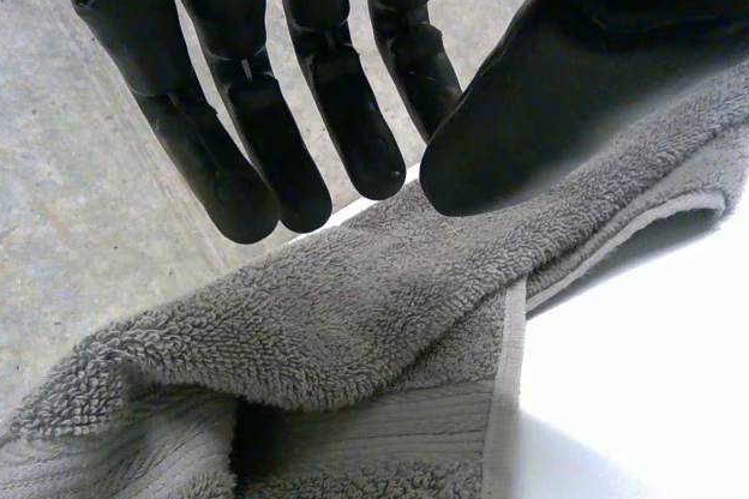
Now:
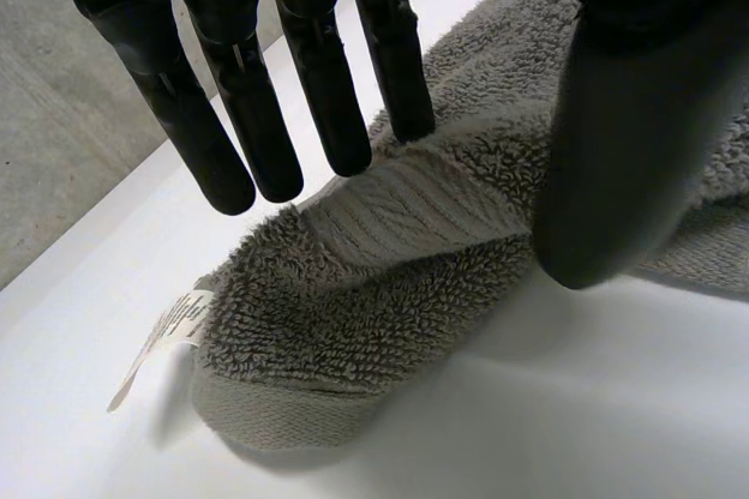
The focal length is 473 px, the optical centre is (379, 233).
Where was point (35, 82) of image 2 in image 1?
[167, 173]
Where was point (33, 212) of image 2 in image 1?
[121, 302]
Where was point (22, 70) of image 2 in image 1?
[160, 160]
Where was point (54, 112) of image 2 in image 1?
[175, 204]
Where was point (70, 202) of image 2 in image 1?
[161, 298]
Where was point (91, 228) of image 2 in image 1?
hidden
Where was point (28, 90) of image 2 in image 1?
[158, 180]
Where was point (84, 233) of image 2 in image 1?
hidden
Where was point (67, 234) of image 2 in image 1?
hidden
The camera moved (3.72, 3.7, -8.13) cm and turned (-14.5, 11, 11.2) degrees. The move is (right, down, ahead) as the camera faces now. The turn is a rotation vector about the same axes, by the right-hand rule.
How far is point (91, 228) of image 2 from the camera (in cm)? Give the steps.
Same point in image 1: hidden, so can't triangulate
Depth: about 46.8 cm
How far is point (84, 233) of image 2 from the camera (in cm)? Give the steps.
Same point in image 1: hidden, so can't triangulate
Depth: about 46.9 cm
